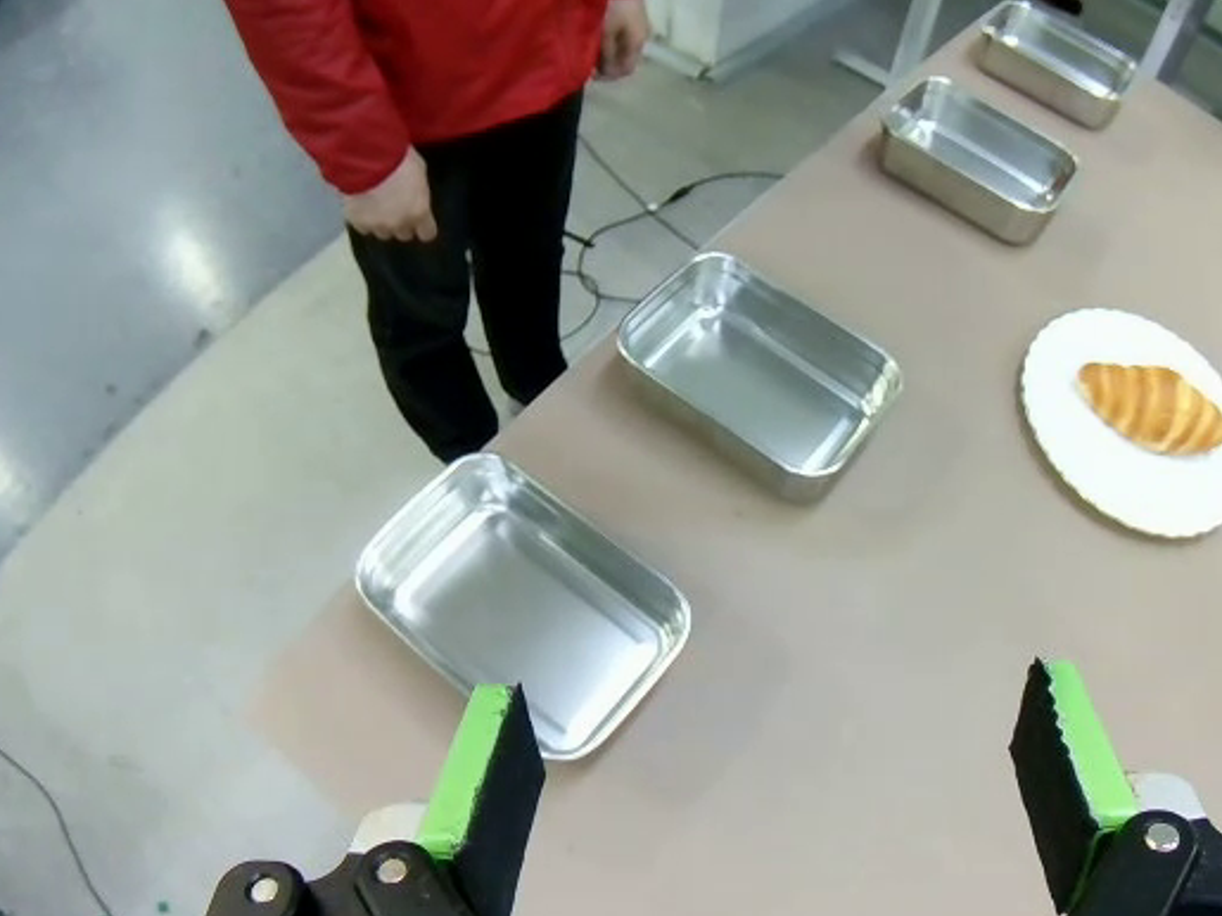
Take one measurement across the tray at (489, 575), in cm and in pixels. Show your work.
Physical size ~ 13.0 cm
Edge pixels: (456, 685), (584, 520)
Size in pixels = sqrt((584 - 456)**2 + (685 - 520)**2) = 209 px
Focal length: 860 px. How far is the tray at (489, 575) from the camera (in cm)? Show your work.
Distance = focal length * physical size / size in pixels = 860 * 13.0 / 209 = 53.5 cm
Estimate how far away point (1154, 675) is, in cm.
56.3
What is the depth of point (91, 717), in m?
1.255
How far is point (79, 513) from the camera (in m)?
1.443
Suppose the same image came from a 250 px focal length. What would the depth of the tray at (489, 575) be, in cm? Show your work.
Distance = focal length * physical size / size in pixels = 250 * 13.0 / 209 = 15.6 cm
